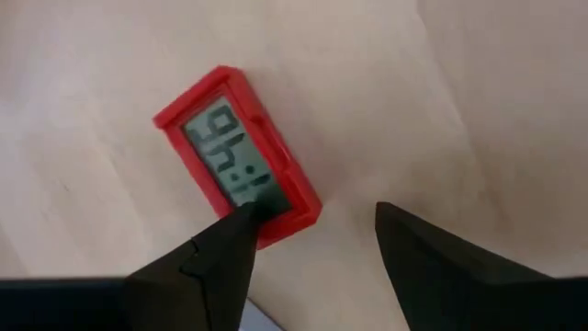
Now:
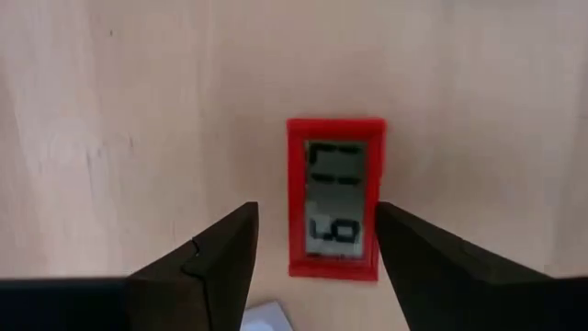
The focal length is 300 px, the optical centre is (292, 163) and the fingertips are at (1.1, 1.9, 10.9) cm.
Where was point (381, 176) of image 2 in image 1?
[264, 115]
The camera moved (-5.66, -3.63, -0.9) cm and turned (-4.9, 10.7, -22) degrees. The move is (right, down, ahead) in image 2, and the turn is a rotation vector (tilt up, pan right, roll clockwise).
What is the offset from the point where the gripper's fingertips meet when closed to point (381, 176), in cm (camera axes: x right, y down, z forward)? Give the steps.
In image 1: (264, 115)
Lens distortion: small
With the camera's turn undone = (264, 115) rotated by (4.9, -10.7, 22) degrees = (233, 69)
Parallax in x = 233 - 381 = -148 px
Pixels from centre = 233 - 292 = -59 px
Depth = (focal length * move right - pixels from centre * move ahead) / parallax = (300 * (-5.66) - (-59) * (-0.9)) / (-148) = (-1698 - 53.1) / (-148) = -1751.1 / (-148) = 11.8 cm
Right of the camera = (x - centre x) * depth / focal length = (381 - 292) * 11.8 / 300 = 3.5 cm
Down from the camera = (y - centre y) * depth / focal length = (176 - 163) * 11.8 / 300 = 0.5 cm
From the fingertips = (right, down, depth) - fingertips = (3.5, 0.5, 11.8) - (1.1, 1.9, 10.9) = (2.4, -1.4, 0.9) cm
Between the fingers? maybe
